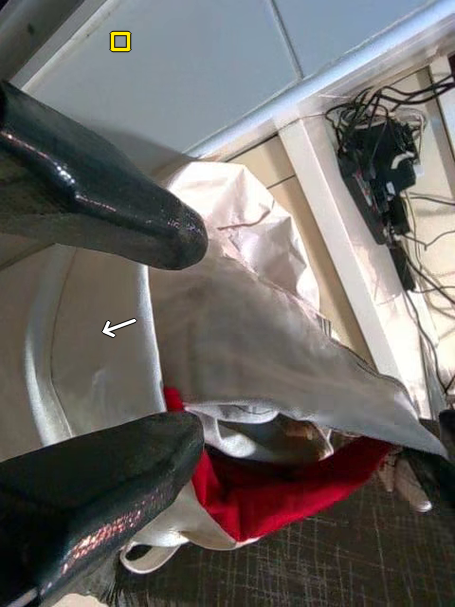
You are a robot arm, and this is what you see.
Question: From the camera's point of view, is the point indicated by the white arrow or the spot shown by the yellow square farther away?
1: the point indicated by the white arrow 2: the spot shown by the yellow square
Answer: 2

